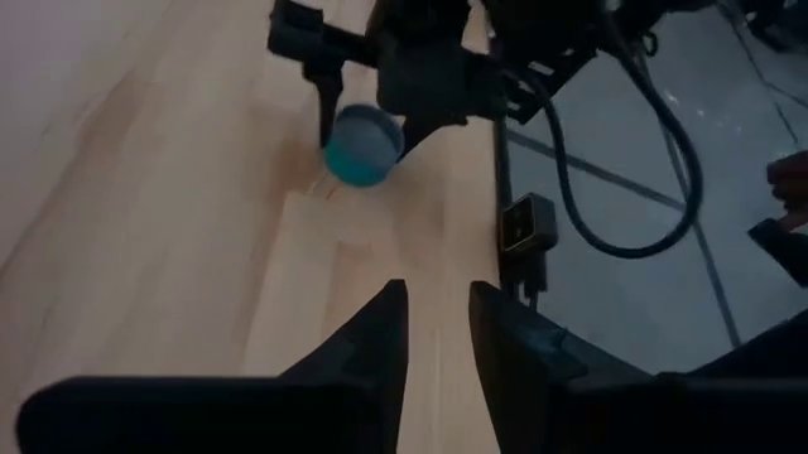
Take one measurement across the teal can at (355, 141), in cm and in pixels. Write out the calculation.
True span ~ 5.8 cm
Endpoints: (332, 130), (395, 162)
Apparent span = sqrt((395 - 332)**2 + (162 - 130)**2) = 71 px
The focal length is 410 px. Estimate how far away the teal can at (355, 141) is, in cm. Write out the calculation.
Depth = focal length * true span / apparent span = 410 * 5.8 / 71 = 33.5 cm
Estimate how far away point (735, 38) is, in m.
3.85
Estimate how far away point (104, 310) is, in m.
0.24
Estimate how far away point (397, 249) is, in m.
0.35
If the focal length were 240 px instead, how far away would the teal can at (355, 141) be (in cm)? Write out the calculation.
Depth = focal length * true span / apparent span = 240 * 5.8 / 71 = 19.6 cm
